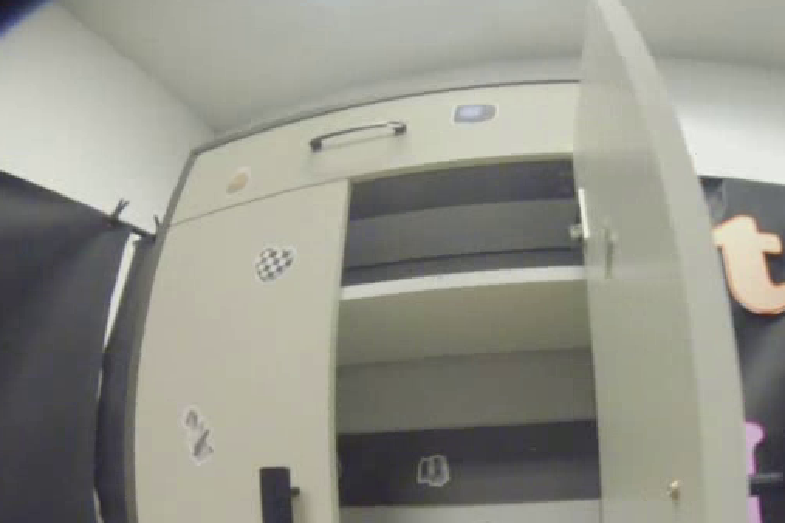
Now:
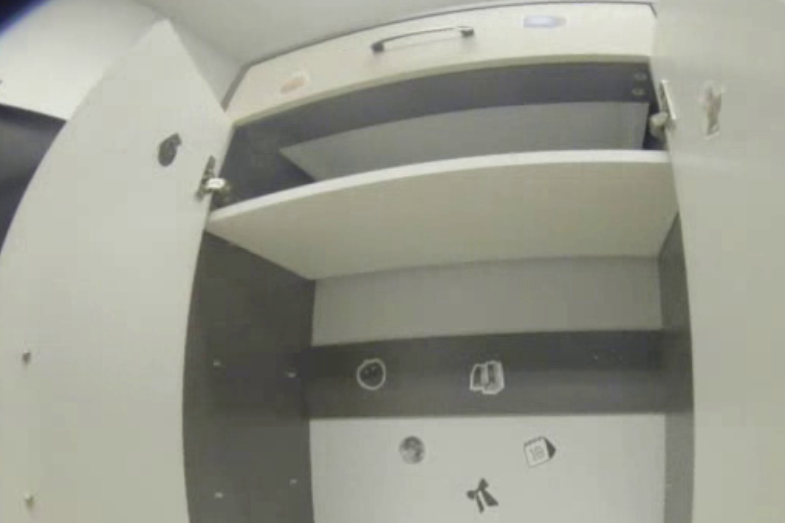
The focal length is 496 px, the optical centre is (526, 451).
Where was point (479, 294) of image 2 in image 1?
[422, 390]
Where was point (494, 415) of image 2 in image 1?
[442, 505]
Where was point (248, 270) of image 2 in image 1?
hidden
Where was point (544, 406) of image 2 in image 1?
[487, 495]
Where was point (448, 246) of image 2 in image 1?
[390, 348]
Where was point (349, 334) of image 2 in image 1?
hidden
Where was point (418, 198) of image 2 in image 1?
[357, 316]
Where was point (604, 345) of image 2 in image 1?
[539, 437]
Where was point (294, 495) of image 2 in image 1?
out of view
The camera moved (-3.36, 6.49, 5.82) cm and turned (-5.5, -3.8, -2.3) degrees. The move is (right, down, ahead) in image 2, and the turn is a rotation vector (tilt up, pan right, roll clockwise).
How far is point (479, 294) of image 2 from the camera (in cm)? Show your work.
Same point in image 1: (422, 390)
Lens distortion: too large to triangulate
Estimated depth ~ 61.0 cm
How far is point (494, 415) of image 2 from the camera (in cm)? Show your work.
Same point in image 1: (442, 505)
Lens distortion: too large to triangulate
Estimated depth ~ 62.0 cm
